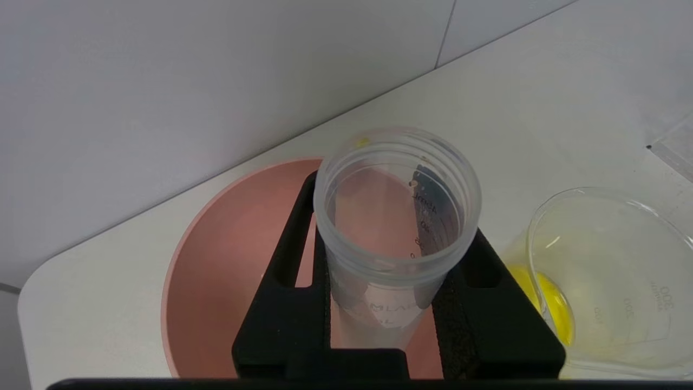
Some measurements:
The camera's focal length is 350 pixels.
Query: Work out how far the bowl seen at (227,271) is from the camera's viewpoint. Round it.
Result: Its depth is about 0.21 m.
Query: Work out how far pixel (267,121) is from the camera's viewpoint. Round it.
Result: Its depth is about 0.27 m.
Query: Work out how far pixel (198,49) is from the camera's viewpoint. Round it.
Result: Its depth is about 0.20 m.
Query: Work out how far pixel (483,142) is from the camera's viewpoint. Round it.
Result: Its depth is about 0.31 m.
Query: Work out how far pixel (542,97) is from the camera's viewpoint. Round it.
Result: Its depth is about 0.34 m.
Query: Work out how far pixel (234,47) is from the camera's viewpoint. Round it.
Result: Its depth is about 0.21 m.
